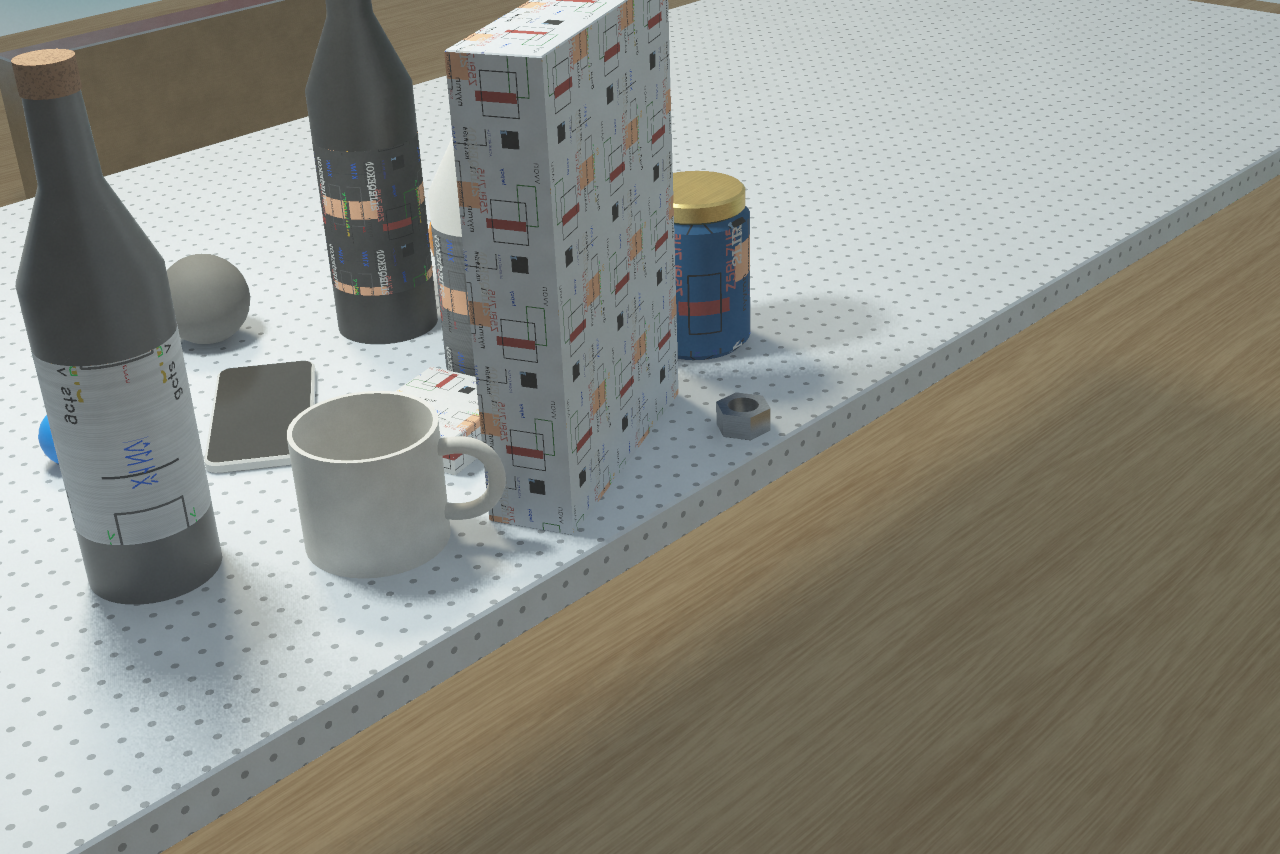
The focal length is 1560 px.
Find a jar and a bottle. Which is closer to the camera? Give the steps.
Jar: pixel (711, 264), depth ≈ 108.5 cm
Bottle: pixel (109, 360), depth ≈ 80.8 cm
Depths: 80.8 < 108.5
Closer to the camera: bottle
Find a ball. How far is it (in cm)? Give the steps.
Location: (208, 298)
Edge pixels: (202, 254), (220, 341)
Size in the image = sqrt((220 - 202)^2 + (341 - 254)^2) = 89 px
Real size ≈ 6.4 cm
Distance = focal length * real size / size in the image = 1560 * 6.4 / 89 = 112.2 cm
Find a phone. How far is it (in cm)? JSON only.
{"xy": [257, 415], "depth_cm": 105.7}
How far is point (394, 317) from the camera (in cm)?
115.9
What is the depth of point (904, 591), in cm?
225.1
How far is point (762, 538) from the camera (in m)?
2.387
